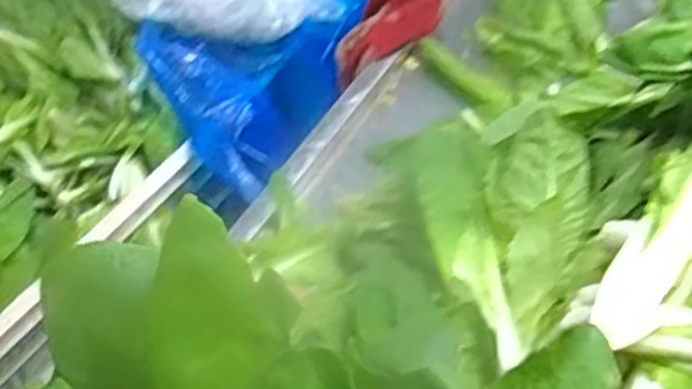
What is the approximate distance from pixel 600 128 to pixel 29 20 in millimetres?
686

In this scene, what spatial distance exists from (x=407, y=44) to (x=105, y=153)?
1.174ft

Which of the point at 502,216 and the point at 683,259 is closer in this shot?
the point at 683,259

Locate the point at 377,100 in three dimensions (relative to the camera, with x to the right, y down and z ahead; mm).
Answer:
(29, -85, 726)

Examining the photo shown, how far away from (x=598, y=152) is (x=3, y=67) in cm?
66.1

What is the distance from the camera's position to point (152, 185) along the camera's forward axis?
0.821 metres

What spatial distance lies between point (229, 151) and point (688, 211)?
0.505 m

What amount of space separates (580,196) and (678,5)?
0.196 meters

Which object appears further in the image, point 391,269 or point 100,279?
point 391,269

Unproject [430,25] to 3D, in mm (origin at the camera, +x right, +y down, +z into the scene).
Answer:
(79, -157, 747)

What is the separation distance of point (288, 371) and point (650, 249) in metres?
0.243

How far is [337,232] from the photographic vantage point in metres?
0.603

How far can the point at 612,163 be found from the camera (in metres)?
0.591

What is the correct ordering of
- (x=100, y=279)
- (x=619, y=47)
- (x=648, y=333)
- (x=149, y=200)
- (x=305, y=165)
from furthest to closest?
1. (x=149, y=200)
2. (x=305, y=165)
3. (x=619, y=47)
4. (x=648, y=333)
5. (x=100, y=279)

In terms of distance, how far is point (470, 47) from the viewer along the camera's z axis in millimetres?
771

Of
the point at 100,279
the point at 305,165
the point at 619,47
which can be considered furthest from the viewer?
the point at 305,165

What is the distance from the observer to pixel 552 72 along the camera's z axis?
0.702 m

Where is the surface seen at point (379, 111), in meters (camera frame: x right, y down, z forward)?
(0.031, -0.075, 0.722)

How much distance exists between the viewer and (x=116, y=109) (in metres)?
0.928

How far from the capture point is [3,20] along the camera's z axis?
38.41 inches

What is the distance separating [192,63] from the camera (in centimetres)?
84.3

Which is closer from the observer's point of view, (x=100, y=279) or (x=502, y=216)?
(x=100, y=279)

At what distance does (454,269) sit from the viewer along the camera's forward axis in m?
0.507
